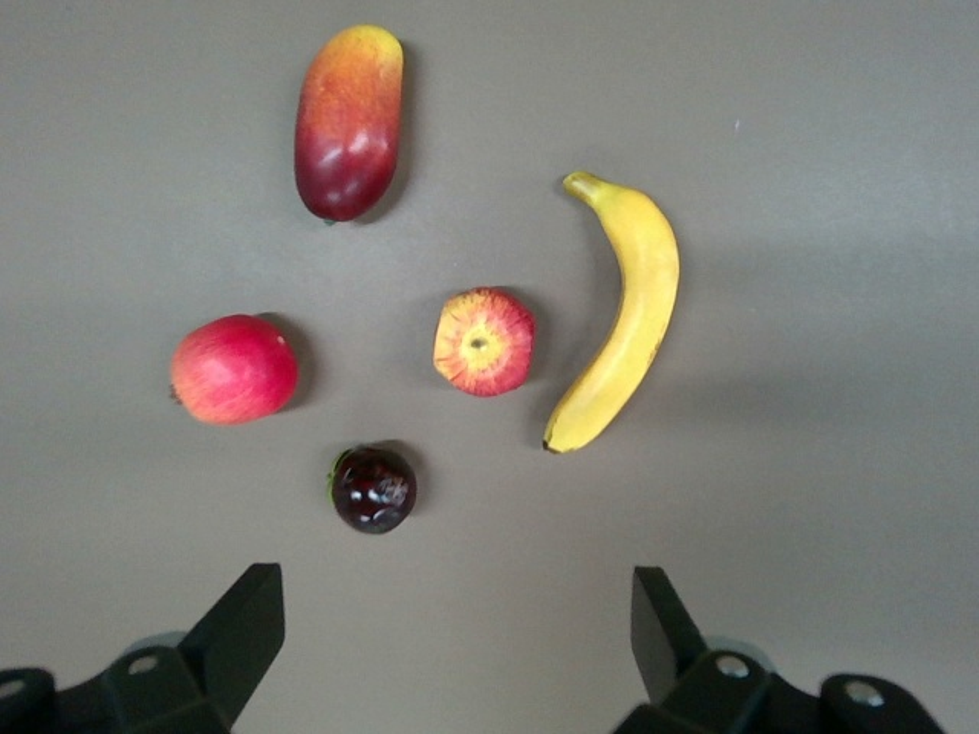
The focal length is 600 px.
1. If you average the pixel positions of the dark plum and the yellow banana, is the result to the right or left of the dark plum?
right
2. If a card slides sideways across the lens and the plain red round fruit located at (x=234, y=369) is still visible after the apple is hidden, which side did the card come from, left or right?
right
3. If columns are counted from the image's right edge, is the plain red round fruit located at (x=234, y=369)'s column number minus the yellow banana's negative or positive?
positive
